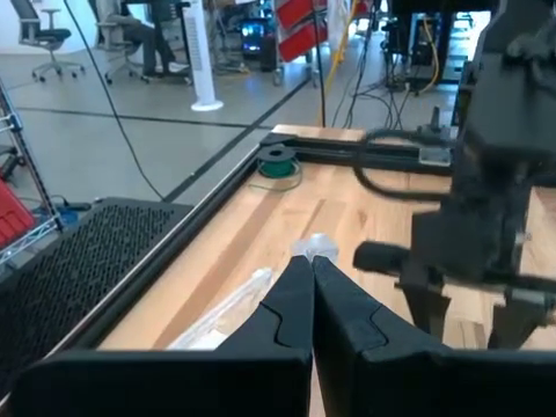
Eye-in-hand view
Does the point at (27, 243) lie beyond 50 centimetres of the camera? Yes or no? -> yes
Find the distance between the point at (271, 275) and the camera. Give it in cm. -> 44.8 centimetres
Which is the closer of the two, the point at (532, 211) or the point at (138, 172)? -> the point at (532, 211)
So how far away from us is the point at (167, 100) in this picture in cm? -> 389.9 centimetres
